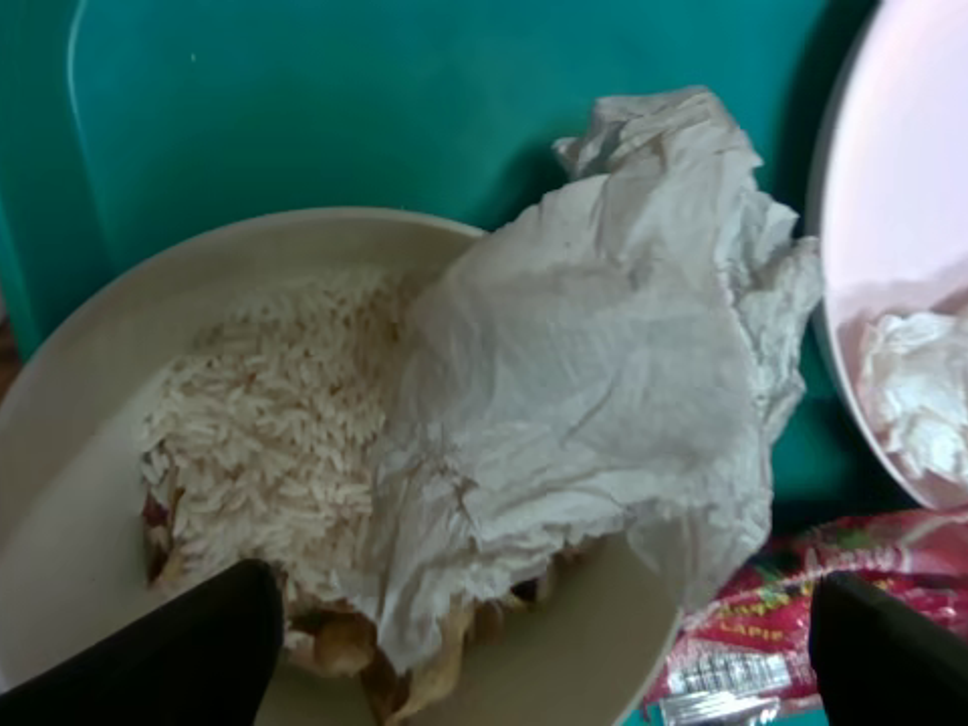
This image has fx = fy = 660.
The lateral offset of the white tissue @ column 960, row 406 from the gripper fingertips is 10 cm right.
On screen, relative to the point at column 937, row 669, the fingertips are higher.
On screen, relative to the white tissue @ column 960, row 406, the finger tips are lower.
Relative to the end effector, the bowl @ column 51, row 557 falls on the left.
